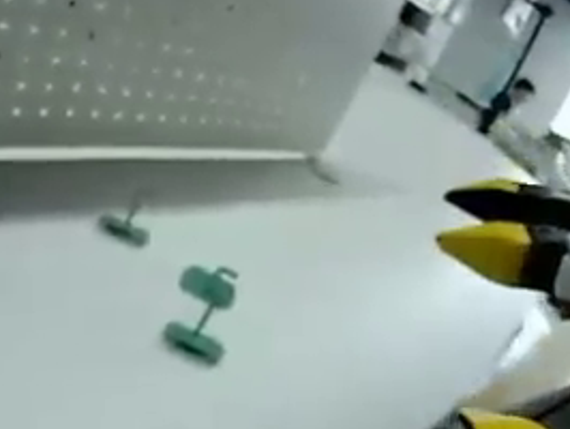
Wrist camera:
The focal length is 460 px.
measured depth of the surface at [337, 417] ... 31.6 centimetres
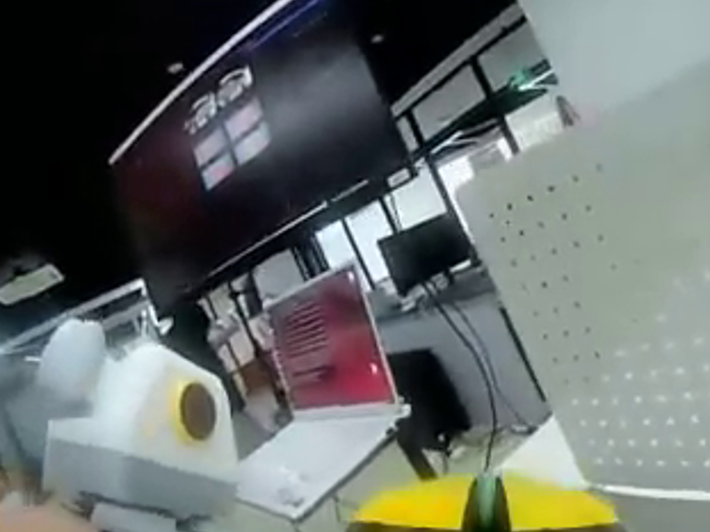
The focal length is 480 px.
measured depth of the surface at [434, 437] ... 251.2 centimetres
